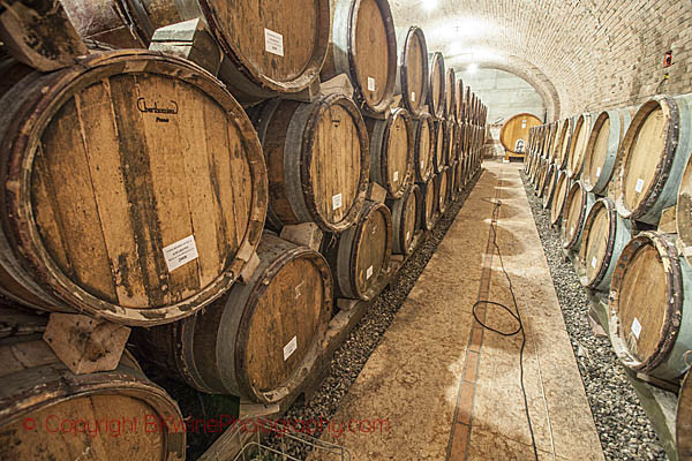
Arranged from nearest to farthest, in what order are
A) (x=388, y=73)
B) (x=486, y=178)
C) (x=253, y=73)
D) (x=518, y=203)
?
(x=253, y=73), (x=388, y=73), (x=518, y=203), (x=486, y=178)

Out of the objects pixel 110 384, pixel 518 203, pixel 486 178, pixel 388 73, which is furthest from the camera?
pixel 486 178

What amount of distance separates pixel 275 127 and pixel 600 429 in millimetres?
2754

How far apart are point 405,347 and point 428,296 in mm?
972

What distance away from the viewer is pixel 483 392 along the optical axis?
2.33 m

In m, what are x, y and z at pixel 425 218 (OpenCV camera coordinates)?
(1.22, -0.19, 4.90)

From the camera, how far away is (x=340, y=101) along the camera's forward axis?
2.08 m

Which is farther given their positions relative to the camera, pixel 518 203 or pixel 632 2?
pixel 518 203

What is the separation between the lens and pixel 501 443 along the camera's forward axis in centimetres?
195

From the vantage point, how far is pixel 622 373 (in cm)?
245

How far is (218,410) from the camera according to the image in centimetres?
201

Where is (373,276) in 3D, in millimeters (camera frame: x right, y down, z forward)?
(271, 456, 3186)

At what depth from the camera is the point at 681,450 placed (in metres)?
1.44

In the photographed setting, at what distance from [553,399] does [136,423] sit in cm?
255

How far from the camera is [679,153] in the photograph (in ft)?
6.88

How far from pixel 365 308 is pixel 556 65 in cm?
1046

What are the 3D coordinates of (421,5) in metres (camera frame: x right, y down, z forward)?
(1.88, -5.61, 7.92)

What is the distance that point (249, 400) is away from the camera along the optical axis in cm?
172

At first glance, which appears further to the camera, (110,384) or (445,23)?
(445,23)

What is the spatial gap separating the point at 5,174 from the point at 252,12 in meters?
1.12

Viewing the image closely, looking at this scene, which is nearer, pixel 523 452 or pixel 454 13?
pixel 523 452

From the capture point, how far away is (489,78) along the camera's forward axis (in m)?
18.0

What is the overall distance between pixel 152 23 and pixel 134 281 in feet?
3.00
